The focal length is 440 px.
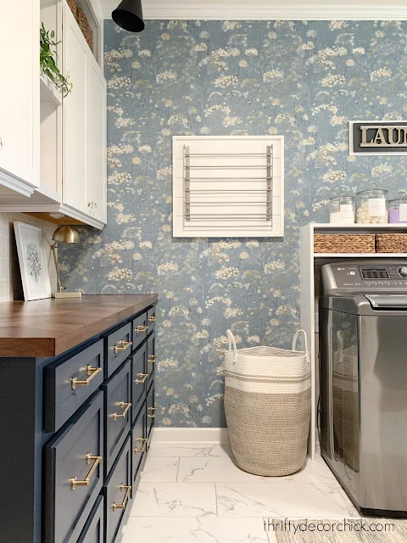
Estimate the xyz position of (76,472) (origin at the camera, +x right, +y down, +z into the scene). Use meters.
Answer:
(-0.30, 0.47, 1.05)

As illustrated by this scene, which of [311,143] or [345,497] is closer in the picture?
[345,497]

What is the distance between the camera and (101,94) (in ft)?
8.94

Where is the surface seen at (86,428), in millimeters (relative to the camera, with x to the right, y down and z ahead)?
(-298, 400, 1129)

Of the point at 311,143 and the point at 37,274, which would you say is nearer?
the point at 37,274

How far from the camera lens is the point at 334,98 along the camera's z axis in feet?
9.50

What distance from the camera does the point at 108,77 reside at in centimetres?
288

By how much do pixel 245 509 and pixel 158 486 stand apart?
477 mm

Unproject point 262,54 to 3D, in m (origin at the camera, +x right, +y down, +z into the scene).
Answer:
(0.38, -1.41, 2.89)

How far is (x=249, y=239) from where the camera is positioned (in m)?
2.88

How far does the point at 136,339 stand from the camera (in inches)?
78.4

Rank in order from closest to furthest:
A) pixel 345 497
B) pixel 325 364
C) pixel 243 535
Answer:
pixel 243 535 < pixel 345 497 < pixel 325 364

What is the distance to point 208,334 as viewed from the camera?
9.41 feet

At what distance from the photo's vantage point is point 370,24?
2.89m

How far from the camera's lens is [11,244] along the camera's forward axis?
2.20 m

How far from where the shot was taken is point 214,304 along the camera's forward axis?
9.41 feet

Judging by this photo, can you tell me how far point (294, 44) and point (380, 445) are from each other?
7.99 feet

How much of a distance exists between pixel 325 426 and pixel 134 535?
126 cm

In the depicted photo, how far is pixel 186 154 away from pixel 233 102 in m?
0.46

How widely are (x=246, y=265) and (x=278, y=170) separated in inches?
25.8

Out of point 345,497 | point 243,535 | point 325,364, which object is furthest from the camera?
point 325,364

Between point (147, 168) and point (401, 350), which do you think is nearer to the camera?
point (401, 350)

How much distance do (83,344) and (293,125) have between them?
2270 millimetres
